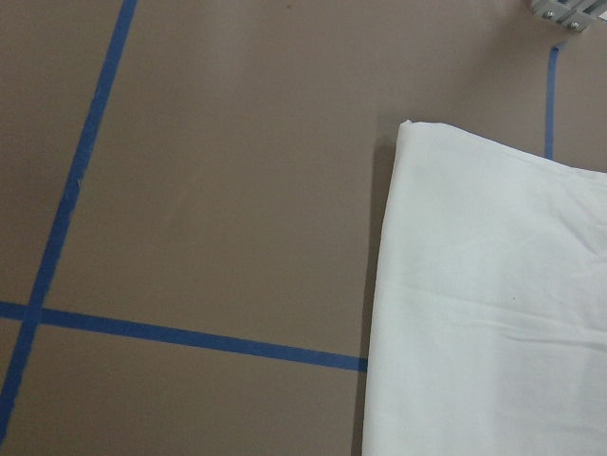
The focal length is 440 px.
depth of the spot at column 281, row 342 32.1 cm
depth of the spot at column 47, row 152 30.1 cm
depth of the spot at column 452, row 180 38.9 cm
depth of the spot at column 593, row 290 41.0 cm
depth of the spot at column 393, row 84 39.1 cm
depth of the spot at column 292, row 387 31.8 cm
